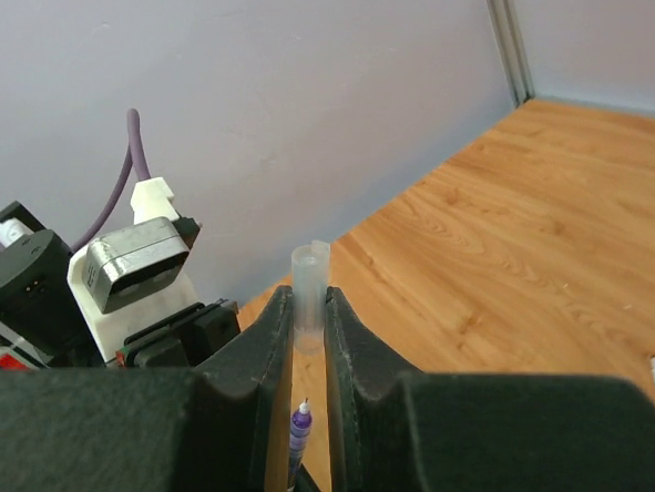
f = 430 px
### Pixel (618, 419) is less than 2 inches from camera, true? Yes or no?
yes

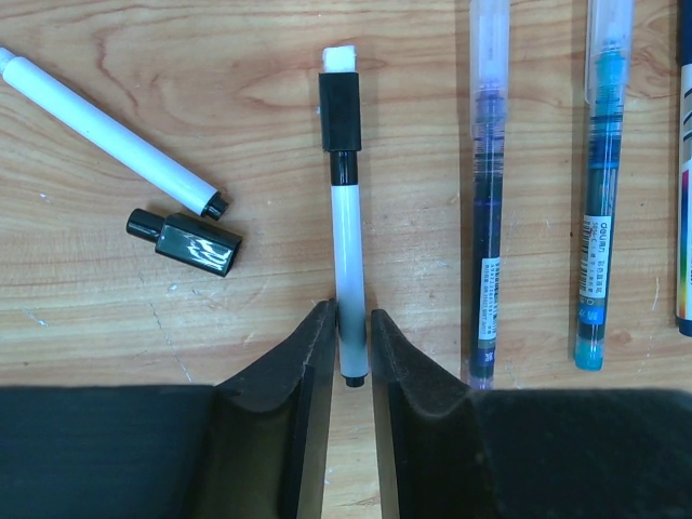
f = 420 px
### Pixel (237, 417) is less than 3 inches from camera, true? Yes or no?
yes

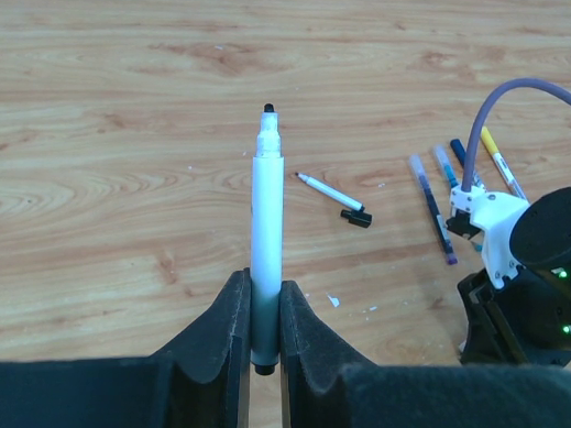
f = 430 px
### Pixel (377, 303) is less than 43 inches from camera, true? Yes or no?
yes

